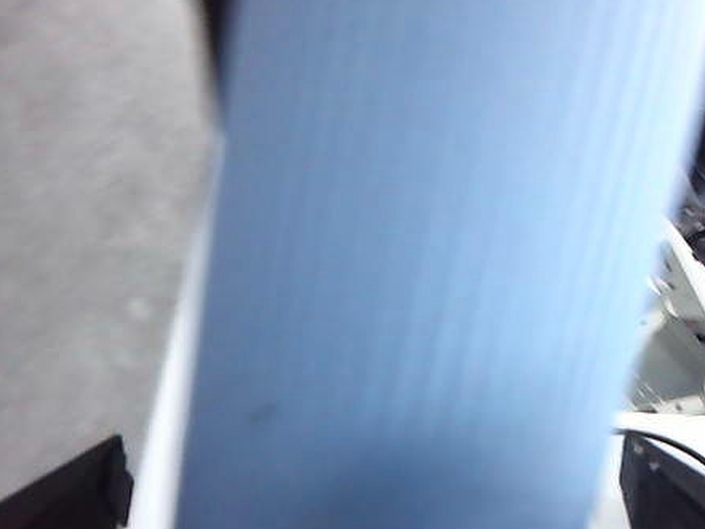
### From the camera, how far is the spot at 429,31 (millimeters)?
approximately 85 mm

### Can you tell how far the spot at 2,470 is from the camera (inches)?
approximately 10.3 in

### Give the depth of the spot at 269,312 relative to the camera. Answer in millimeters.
approximately 90 mm

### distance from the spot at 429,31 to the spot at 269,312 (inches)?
approximately 1.5 in

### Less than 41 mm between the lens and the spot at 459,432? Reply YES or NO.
NO

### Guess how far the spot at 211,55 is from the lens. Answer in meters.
approximately 0.135 m

